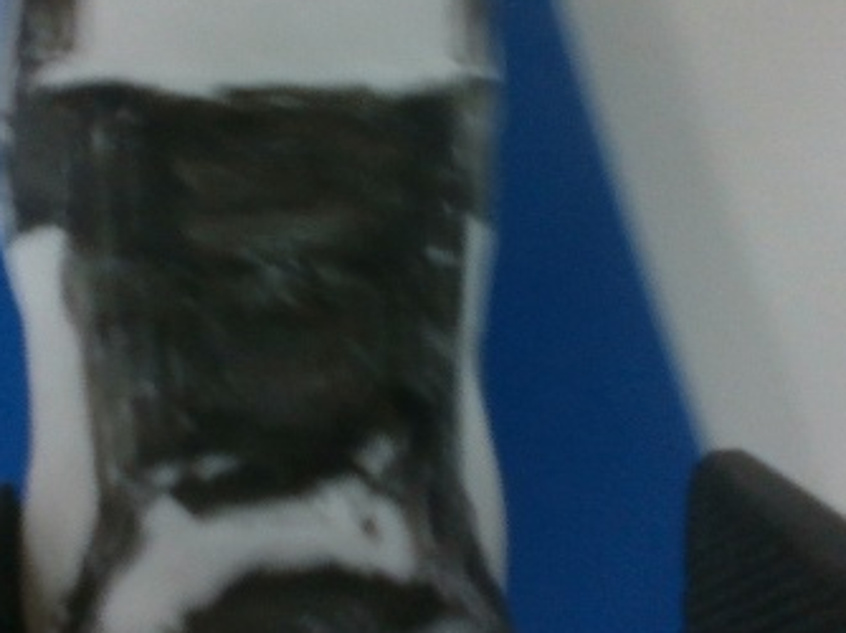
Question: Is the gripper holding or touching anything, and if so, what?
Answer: It is not clear from this view whether the gripper is touching the object in front of it.

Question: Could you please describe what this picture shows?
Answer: The picture is a blurry close-up of a white object with large dark patches in front of a blue surface, with a pale area at the right and a dark, ridged gripper finger in the lower right corner.

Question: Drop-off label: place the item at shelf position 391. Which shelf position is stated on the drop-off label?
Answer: The label states shelf position 391.

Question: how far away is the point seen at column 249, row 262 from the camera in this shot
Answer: 94 mm

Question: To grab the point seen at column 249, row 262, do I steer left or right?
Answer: left

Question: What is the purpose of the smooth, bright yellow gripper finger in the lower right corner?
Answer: That finger is dark and ridged, not yellow.

